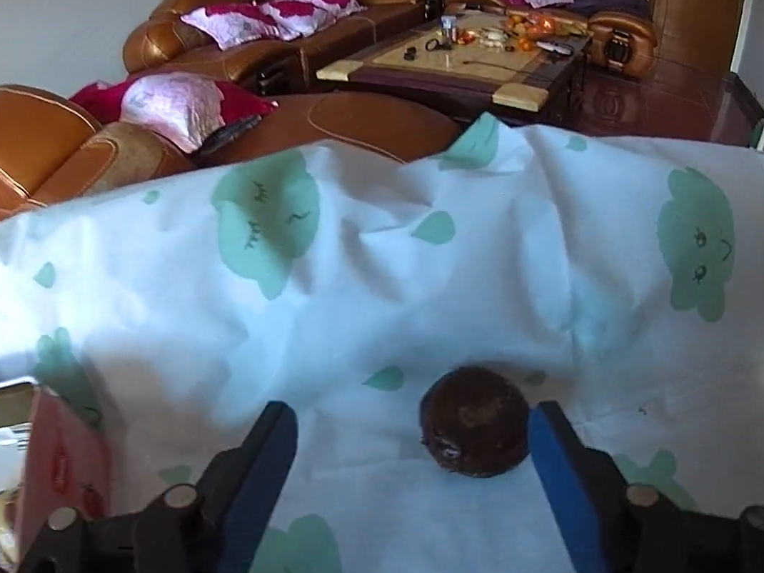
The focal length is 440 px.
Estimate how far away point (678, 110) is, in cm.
234.0
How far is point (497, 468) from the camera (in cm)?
13.0
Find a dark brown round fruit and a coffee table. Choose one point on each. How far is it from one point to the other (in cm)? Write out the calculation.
Dark brown round fruit: pixel (475, 423), depth ~ 13.1 cm
Coffee table: pixel (468, 60), depth ~ 138.7 cm
Offset across the image ~ 90.4 cm
Depth offset = 138.7 - 13.1 = 125.6 cm
Distance = sqrt(offset across the image**2 + depth offset**2) = sqrt(90.4**2 + 125.6**2) = 154.7 cm
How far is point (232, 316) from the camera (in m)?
0.145
